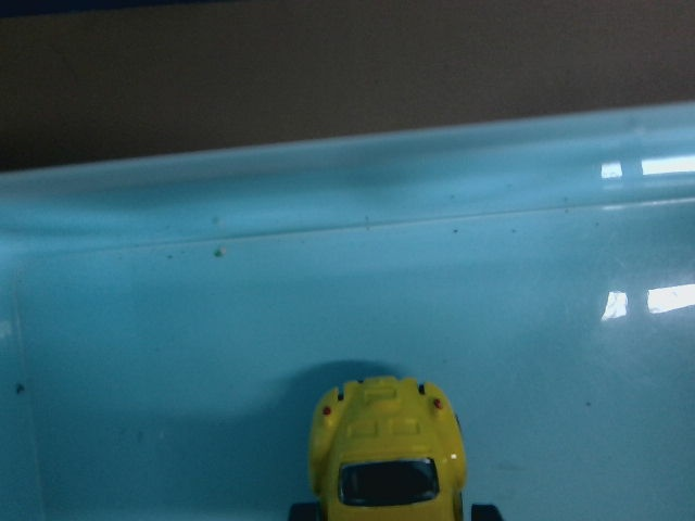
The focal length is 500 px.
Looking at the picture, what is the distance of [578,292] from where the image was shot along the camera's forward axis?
0.554 ft

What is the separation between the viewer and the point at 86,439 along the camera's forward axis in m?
0.181

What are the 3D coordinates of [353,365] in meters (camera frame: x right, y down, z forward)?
(0.002, 0.037, 0.175)

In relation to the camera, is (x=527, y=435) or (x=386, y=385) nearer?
(x=386, y=385)

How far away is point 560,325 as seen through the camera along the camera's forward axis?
17.0 centimetres

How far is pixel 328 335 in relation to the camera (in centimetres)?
17.5

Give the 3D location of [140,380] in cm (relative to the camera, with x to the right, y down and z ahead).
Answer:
(-7.4, 4.3, 17.9)

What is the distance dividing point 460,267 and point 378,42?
0.082m

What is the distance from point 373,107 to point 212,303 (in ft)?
0.289

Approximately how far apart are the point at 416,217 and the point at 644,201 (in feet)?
0.247

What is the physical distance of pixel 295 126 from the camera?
0.570 ft

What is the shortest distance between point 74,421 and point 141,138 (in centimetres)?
10.5

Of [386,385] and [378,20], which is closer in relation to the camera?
[386,385]

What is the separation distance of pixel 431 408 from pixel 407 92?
10.3cm

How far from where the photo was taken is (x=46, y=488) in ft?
0.601

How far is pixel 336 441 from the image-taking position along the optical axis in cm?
13.8

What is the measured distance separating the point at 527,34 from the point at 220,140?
0.362 ft

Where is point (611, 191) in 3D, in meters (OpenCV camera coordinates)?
(0.087, -0.022, 0.167)

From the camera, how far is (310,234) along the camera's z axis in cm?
17.3

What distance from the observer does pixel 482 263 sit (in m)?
0.171
